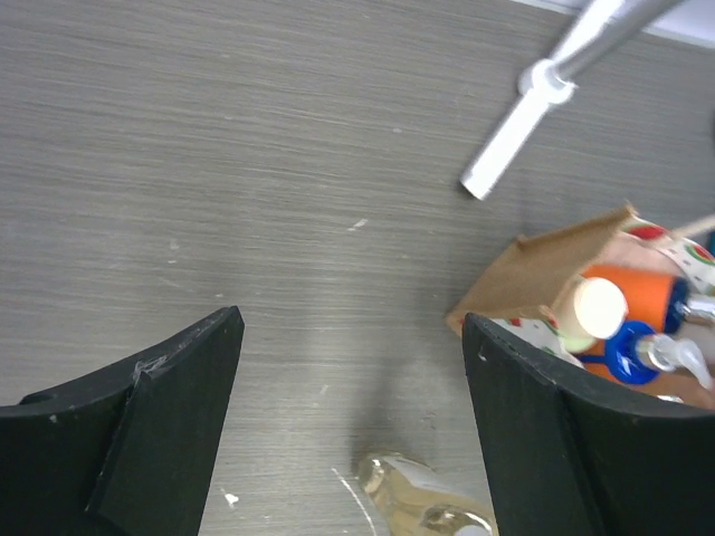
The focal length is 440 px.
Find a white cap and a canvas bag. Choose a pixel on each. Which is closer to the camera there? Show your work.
White cap: pixel (594, 307), depth ≈ 33.6 cm
Canvas bag: pixel (520, 289), depth ≈ 39.5 cm
Depths: 33.6 < 39.5
Answer: white cap
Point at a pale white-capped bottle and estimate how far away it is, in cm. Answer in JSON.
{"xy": [418, 503], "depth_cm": 31.1}
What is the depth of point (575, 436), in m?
0.07
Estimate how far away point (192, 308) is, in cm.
42.2
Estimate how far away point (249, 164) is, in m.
0.46
